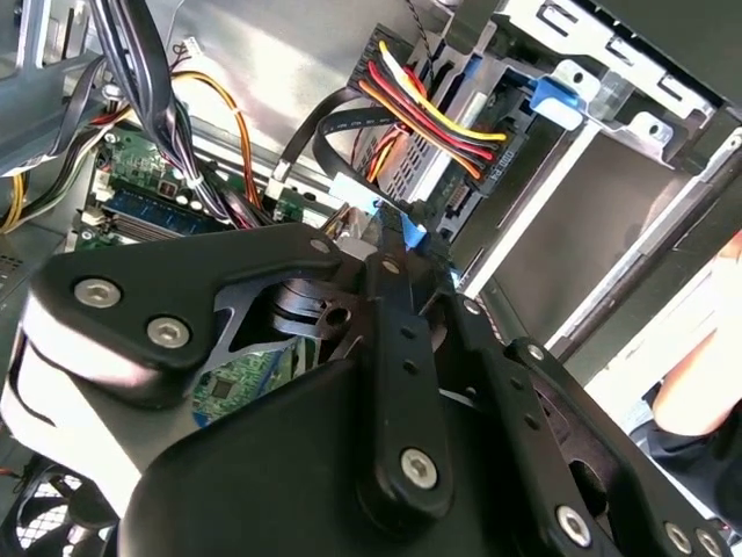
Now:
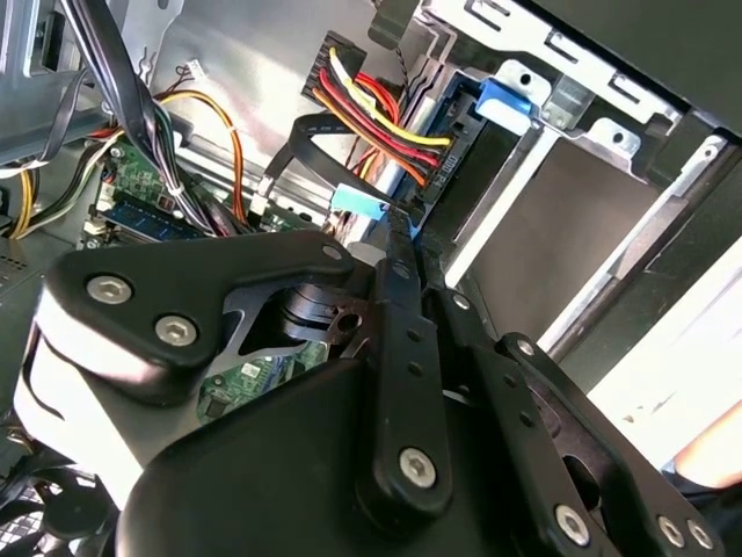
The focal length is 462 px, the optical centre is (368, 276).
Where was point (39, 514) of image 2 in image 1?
[62, 508]
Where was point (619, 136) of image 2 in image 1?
[655, 128]
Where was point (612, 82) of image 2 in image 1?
[661, 82]
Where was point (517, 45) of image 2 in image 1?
[581, 49]
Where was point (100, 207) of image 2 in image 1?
[99, 196]
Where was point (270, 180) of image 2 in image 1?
[287, 165]
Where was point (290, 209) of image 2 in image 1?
[294, 189]
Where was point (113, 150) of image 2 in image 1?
[107, 135]
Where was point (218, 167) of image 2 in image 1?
[223, 151]
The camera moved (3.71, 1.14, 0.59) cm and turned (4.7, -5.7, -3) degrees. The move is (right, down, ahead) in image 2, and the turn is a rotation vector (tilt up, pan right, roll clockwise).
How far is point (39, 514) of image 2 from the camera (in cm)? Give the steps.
Same point in image 1: (62, 508)
Lens distortion: small
Without the rotation = (62, 508) rotated by (-4.7, 5.7, 3) degrees = (101, 526)
Disparity in x = 101 - 39 = 62 px
Pixels from centre = 101 - 368 = -267 px
Depth = (focal length × move right - pixels from centre × move ahead) / disparity = (462 × 3.71 - (-267) × 0.59) / 62 = (1714.02 - (-157.53)) / 62 = 1871.55 / 62 = 30.2 cm
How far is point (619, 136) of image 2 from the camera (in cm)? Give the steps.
Same point in image 1: (655, 128)
Lens distortion: small
Without the rotation = (655, 128) rotated by (-4.7, 5.7, 3) degrees = (723, 177)
Disparity in x = 723 - 619 = 104 px
Pixels from centre = 723 - 368 = 355 px
Depth = (focal length × move right - pixels from centre × move ahead) / disparity = (462 × 3.71 - 355 × 0.59) / 104 = (1714.02 - 209.45) / 104 = 1504.57 / 104 = 14.5 cm
